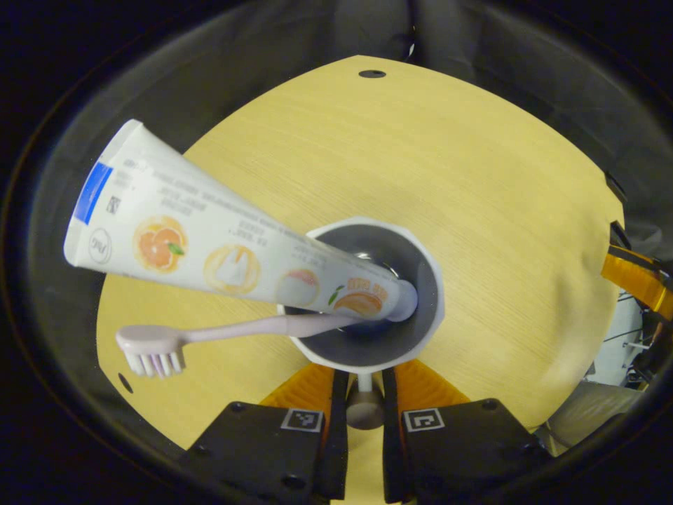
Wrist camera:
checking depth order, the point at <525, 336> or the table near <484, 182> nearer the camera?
The point at <525, 336>.

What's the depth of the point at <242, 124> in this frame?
27.8 centimeters.

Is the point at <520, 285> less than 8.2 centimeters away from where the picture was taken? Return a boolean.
False

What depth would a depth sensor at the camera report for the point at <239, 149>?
26.7 centimeters.

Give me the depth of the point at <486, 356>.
17.1 centimeters.

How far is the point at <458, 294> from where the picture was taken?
19.1 centimeters.

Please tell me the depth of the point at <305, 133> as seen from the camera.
25.6 centimeters.

